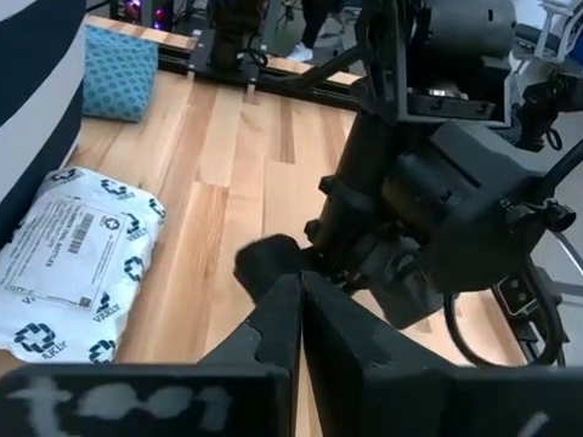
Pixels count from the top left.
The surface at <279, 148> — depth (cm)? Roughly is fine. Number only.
59
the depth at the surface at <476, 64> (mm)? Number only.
225
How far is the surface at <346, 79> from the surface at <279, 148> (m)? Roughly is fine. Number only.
0.34
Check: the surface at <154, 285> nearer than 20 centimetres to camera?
Nope
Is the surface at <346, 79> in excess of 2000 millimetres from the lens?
Nope
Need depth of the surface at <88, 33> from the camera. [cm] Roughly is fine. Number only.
57
